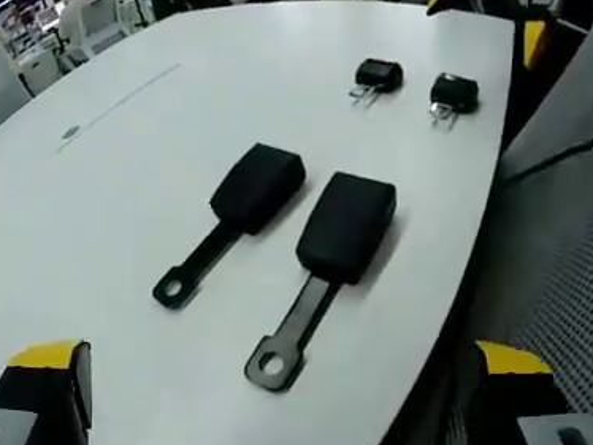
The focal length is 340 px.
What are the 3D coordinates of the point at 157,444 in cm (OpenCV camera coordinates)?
(-8.0, 13.8, 16.0)

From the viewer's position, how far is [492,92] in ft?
1.06

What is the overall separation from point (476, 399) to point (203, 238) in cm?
22.6

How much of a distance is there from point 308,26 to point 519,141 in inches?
18.24

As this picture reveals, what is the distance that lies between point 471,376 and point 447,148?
0.776ft

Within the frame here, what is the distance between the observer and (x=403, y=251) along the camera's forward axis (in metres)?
0.22

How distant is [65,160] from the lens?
393 mm

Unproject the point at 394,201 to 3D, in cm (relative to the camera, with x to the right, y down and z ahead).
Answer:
(6.7, -1.3, 22.5)

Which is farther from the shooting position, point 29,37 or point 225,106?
point 29,37

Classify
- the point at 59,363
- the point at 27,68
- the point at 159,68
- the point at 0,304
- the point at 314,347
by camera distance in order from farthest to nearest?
the point at 27,68
the point at 159,68
the point at 0,304
the point at 314,347
the point at 59,363

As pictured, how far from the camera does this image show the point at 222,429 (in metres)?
0.17

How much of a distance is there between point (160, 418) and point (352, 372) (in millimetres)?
119

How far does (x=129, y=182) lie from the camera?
0.33 meters

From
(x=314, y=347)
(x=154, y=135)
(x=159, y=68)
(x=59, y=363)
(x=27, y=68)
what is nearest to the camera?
(x=59, y=363)

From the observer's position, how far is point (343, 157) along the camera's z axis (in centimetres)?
29.4

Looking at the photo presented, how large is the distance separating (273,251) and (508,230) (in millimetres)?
175

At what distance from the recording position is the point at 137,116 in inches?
16.91

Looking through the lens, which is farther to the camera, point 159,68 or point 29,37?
point 29,37

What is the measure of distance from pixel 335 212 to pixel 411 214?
64 millimetres

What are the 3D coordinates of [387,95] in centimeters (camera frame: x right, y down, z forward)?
(10.4, -13.9, 34.7)

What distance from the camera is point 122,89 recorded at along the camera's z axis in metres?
0.52

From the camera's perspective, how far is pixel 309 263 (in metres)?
0.21

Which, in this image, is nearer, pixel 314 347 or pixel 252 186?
pixel 314 347
